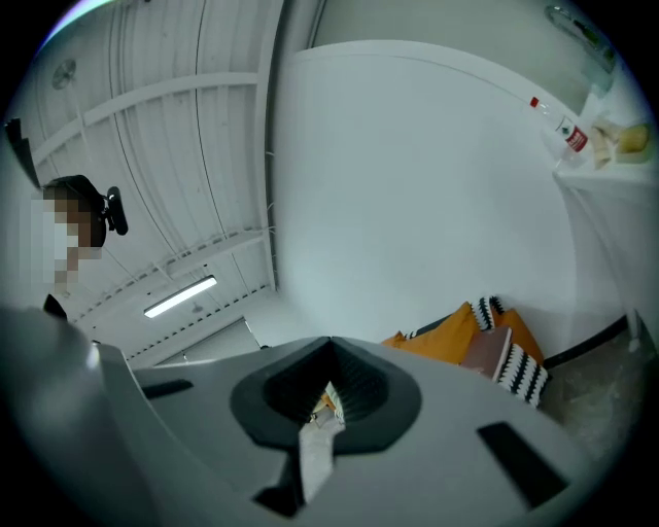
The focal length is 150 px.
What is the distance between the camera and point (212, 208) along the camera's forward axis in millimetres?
1401

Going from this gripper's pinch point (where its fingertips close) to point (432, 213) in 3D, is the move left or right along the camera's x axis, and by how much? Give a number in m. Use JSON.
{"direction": "right", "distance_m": 0.417}

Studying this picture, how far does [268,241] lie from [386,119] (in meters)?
1.99

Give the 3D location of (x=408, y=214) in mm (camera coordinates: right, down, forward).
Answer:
(340, -198, 647)

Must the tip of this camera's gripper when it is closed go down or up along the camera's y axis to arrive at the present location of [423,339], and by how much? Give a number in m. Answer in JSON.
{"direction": "down", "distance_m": 0.315}

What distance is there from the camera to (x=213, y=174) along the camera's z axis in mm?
1174

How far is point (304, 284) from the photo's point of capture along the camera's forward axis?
2.00 meters

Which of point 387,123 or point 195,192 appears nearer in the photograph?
point 387,123

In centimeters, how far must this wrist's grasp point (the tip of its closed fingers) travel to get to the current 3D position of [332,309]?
163.6

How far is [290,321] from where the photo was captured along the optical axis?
2.98 m

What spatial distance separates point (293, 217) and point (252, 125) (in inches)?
38.24

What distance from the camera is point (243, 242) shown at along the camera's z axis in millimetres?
1819

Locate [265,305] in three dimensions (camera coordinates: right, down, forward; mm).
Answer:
(-1412, 978, 3059)

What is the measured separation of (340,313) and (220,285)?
2079 millimetres

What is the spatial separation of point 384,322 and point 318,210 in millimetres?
967

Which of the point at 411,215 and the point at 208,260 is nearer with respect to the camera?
the point at 411,215

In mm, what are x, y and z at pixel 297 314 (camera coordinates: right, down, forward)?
(-730, 1154, 3080)

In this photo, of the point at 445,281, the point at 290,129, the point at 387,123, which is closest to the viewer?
the point at 387,123

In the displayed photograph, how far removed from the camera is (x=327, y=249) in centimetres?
125.3

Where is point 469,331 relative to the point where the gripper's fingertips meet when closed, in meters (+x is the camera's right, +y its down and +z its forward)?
(0.498, 0.211, 0.317)

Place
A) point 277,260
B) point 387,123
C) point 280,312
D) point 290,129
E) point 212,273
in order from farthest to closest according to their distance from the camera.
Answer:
point 280,312 → point 277,260 → point 212,273 → point 290,129 → point 387,123

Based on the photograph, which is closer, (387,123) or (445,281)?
(387,123)

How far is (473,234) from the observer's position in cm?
46.5

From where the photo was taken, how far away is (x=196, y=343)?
2288mm

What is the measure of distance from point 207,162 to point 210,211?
1.781ft

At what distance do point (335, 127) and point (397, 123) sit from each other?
1.230 ft

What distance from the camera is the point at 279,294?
3.27 m
